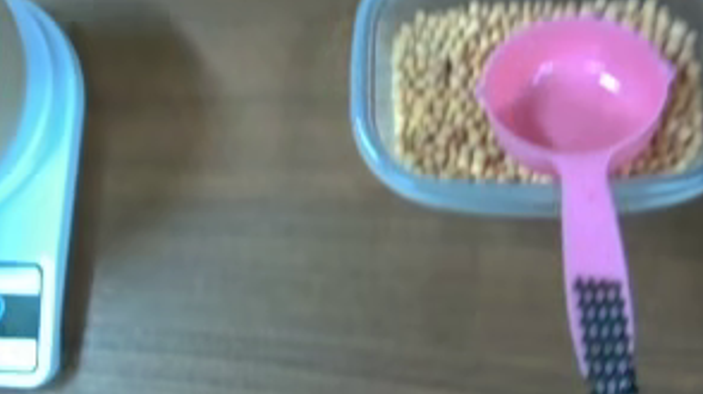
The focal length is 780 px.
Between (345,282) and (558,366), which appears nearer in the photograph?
(558,366)

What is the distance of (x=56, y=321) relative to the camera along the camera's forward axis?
0.392 meters

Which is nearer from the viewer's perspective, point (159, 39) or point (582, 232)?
point (582, 232)

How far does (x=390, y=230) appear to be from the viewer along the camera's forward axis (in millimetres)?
389

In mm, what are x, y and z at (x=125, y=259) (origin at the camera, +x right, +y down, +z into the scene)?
(-120, 33, 409)

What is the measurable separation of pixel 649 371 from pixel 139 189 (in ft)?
0.875

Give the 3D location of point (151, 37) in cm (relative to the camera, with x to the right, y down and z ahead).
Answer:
(-11.5, -9.2, 43.5)

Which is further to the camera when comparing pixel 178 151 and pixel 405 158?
pixel 178 151

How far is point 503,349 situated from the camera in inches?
14.54

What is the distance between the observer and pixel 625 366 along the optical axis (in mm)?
270

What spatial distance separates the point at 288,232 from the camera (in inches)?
15.66

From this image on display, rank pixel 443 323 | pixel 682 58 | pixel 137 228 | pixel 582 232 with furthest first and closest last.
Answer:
pixel 137 228
pixel 443 323
pixel 682 58
pixel 582 232

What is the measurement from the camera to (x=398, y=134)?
0.358 metres

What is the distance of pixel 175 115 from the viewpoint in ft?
1.385

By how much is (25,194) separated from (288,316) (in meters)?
0.152

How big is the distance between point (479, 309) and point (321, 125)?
123 millimetres

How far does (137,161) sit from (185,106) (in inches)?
1.57

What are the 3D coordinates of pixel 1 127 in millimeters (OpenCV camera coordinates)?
(-165, -33, 356)

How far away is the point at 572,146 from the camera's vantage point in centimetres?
33.2

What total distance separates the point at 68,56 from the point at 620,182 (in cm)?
29.2

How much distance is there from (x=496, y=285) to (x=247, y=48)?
0.600 feet

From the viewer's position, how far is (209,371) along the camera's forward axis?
0.389 meters

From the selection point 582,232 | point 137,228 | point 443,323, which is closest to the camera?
point 582,232
